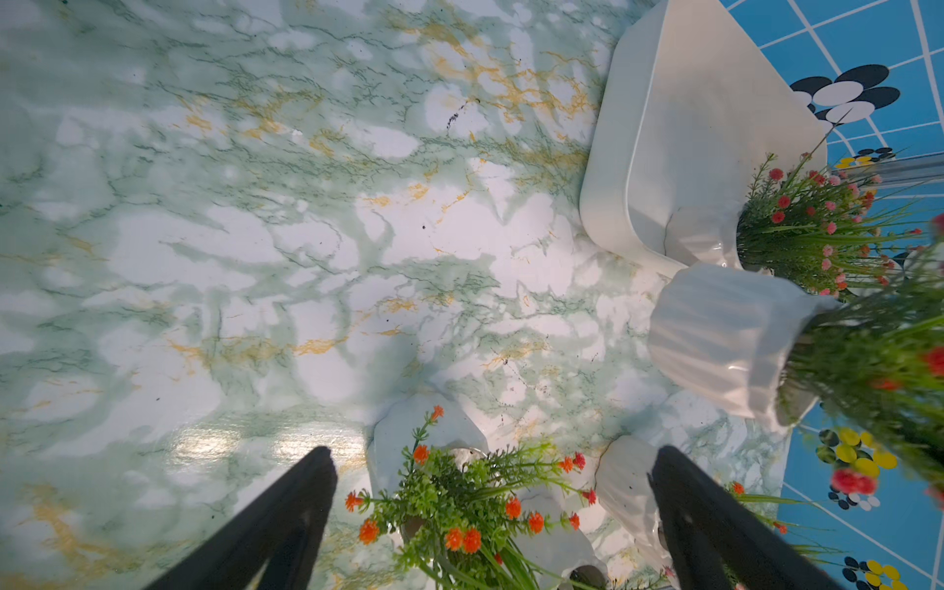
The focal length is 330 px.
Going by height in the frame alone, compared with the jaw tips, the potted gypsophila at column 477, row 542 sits lower.
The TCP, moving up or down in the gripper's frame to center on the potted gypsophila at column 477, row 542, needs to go 74 mm down.
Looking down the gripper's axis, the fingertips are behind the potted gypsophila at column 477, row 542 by 17 mm.
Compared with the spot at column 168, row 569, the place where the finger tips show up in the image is higher.
